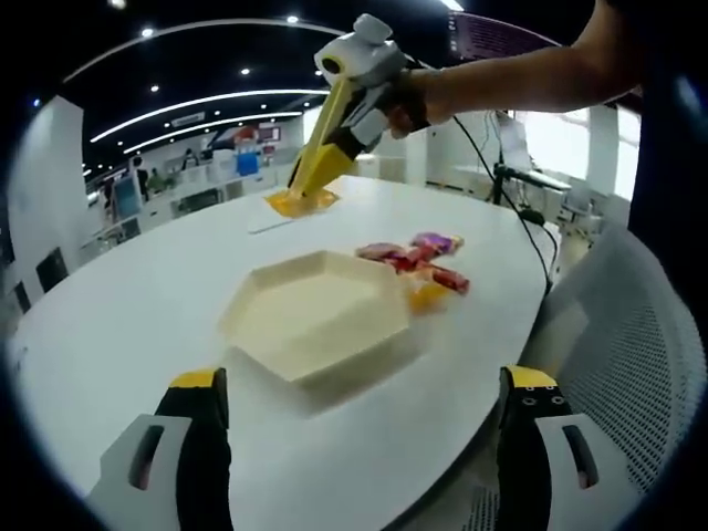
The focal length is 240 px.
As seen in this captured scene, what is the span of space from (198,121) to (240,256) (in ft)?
21.758

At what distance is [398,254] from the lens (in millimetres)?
367

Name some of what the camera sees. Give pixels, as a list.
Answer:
- grey mesh office chair [631, 365]

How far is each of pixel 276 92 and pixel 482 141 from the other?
4.661 m

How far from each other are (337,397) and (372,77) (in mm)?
294

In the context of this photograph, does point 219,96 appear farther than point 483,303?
Yes

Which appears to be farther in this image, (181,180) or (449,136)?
(449,136)

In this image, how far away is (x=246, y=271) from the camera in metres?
0.369

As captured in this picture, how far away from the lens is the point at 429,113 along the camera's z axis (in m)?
0.203

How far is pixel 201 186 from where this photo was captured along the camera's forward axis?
1.877 metres

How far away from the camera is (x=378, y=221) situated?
0.564 m

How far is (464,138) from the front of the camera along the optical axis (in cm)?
390.2

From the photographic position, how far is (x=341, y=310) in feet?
0.894

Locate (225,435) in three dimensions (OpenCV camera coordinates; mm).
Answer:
(-49, 59, 57)

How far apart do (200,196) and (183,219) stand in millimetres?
2433

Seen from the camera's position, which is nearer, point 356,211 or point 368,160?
point 356,211

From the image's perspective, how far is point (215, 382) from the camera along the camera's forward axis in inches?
3.24

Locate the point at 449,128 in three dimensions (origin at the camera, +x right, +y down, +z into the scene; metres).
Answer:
(1.862, -2.970, 4.032)
